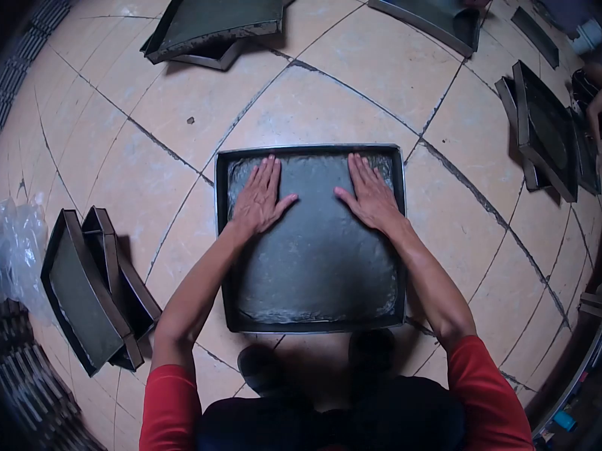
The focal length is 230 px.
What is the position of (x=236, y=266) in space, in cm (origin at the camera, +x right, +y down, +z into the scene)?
(-15.2, 9.6, 52.3)

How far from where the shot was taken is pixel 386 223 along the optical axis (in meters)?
0.408

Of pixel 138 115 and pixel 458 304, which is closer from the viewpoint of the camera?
pixel 458 304

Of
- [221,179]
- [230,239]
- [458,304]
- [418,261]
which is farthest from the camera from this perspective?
[221,179]

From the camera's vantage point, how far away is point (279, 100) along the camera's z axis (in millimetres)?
517

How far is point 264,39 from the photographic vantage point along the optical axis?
0.511 m

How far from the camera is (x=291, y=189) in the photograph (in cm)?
51.4

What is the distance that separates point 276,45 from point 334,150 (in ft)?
1.255

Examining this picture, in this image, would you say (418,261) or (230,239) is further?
(230,239)

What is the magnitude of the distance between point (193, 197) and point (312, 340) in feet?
1.523

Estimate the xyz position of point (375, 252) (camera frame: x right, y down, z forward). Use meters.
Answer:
(0.170, 0.063, 0.508)

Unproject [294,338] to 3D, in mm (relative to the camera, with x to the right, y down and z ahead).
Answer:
(-19, 283, 531)

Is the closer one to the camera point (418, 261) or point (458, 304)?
point (458, 304)

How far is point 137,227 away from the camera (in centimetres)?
53.8

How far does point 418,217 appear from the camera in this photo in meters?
0.509

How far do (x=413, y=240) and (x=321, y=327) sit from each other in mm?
306

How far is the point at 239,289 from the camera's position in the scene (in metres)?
0.530

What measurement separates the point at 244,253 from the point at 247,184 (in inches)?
6.13

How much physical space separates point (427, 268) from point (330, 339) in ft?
1.012

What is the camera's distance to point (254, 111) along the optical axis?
0.521 metres

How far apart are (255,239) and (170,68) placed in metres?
0.619

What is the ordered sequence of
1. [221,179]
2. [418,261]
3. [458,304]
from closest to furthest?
[458,304], [418,261], [221,179]

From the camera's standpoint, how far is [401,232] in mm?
391
